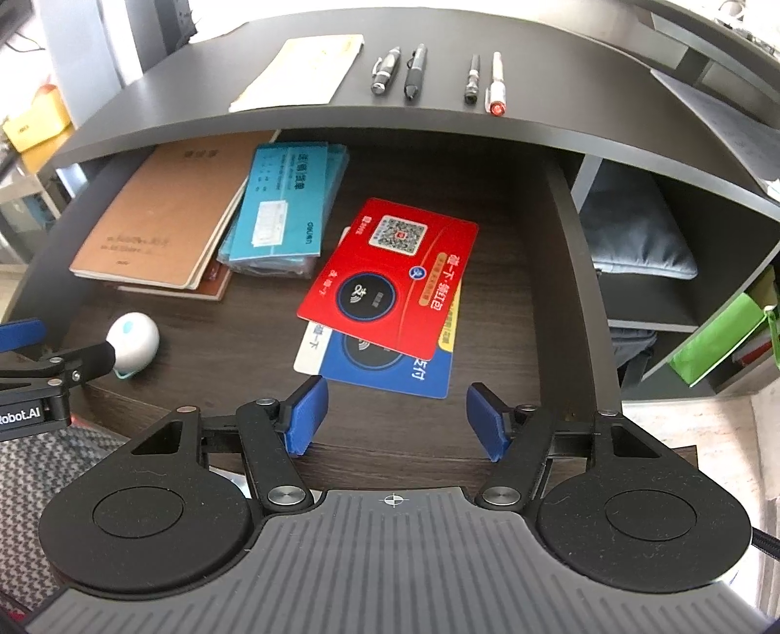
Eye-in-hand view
Operator: Measuring how far the brown notebook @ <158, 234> is from the blue card @ <329, 353>, with the tape's end hooked on the brown notebook, which way does the tape run across the photo: right or left?
Robot: right
Operator: If you stuck a marker halfway between the blue card @ <329, 353> and the brown notebook, which side of the marker would the blue card @ <329, 353> be on, left or right?
Robot: right
